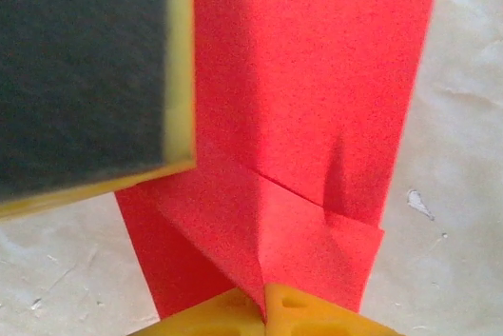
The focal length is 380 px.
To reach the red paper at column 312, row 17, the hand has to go right.
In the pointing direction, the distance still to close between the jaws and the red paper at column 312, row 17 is 0.075 m.
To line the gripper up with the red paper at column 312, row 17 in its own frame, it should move 0.018 m to the right and 0.061 m up.
